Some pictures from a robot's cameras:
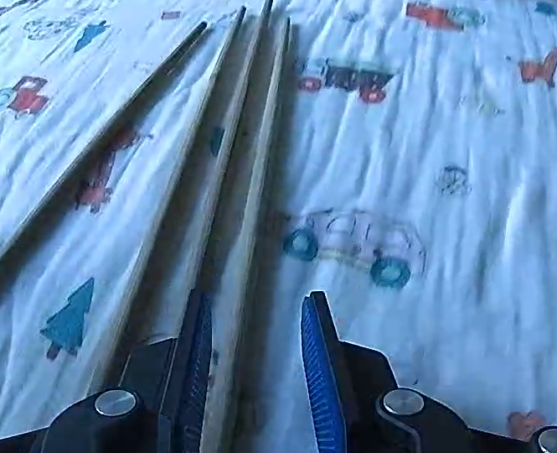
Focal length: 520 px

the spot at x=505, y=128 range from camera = 8.0 inches
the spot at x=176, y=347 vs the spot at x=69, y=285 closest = The spot at x=176, y=347
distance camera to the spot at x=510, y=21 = 10.1 inches
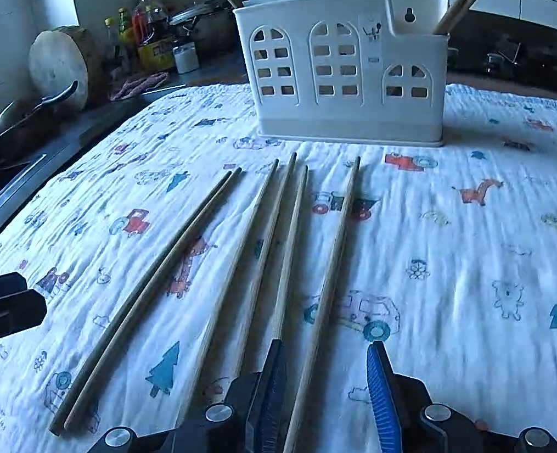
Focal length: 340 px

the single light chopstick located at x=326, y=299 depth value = 6.6 inches
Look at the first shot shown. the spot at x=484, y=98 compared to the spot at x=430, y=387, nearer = The spot at x=430, y=387
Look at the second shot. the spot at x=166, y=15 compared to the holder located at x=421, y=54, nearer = The holder located at x=421, y=54
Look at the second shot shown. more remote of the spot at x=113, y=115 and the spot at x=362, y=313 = The spot at x=113, y=115
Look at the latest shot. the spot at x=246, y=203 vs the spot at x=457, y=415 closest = The spot at x=457, y=415
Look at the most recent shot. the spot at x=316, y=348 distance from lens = 6.0 inches
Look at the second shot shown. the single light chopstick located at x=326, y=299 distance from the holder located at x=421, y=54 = 8.7 inches
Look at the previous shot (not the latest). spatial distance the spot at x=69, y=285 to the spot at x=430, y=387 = 5.1 inches
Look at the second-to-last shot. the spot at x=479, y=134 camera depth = 8.0 inches
